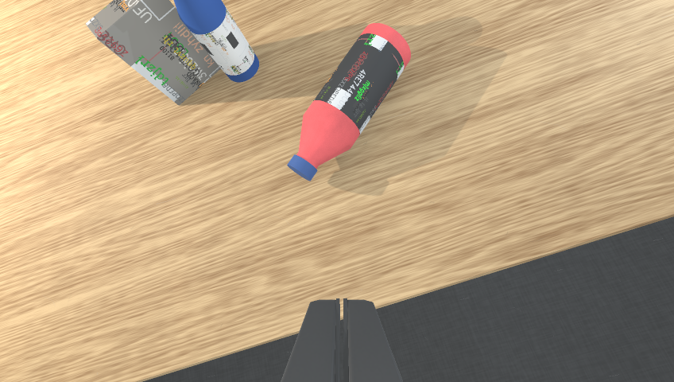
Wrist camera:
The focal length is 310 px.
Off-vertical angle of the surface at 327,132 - 52 deg
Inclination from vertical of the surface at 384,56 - 57 deg
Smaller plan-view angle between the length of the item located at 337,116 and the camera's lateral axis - 56 deg
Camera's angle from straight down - 20 deg
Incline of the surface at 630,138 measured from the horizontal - 0 deg
